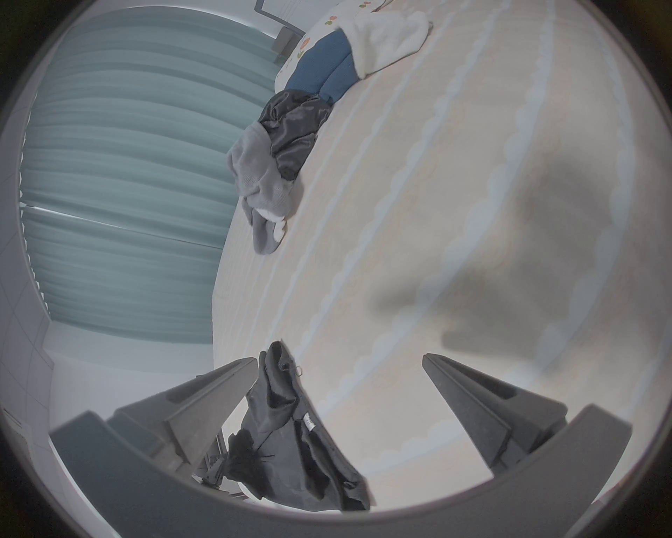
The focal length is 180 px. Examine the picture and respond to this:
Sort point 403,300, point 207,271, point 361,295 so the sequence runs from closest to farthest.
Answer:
point 403,300
point 361,295
point 207,271

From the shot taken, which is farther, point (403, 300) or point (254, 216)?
point (254, 216)

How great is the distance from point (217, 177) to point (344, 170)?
1417 millimetres

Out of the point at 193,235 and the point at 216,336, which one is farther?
the point at 193,235

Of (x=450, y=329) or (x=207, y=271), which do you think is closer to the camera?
(x=450, y=329)

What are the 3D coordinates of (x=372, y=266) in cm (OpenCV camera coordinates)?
(3.0, -0.3, 14.9)

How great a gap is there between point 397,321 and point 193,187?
161.2 centimetres

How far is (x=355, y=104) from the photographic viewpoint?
21.2 cm

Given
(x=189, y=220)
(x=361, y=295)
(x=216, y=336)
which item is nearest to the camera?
(x=361, y=295)

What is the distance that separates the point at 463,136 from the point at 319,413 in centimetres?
28.6

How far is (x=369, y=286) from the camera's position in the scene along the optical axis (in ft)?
0.484

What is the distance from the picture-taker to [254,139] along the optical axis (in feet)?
0.879

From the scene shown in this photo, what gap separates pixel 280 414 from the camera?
0.190 meters

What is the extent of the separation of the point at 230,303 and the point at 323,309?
57.2cm

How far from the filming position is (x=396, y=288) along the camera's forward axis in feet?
0.423

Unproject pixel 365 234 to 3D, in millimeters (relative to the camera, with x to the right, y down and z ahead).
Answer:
(26, -32, 161)

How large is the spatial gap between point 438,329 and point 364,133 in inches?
8.62

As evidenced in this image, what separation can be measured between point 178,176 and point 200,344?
7.259 ft

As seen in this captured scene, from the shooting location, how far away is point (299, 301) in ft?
0.745

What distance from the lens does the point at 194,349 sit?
6.476 ft

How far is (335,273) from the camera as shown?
0.596 feet

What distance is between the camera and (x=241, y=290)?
48.3cm

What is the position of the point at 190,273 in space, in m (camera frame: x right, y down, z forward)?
(-1.426, 0.038, 1.486)
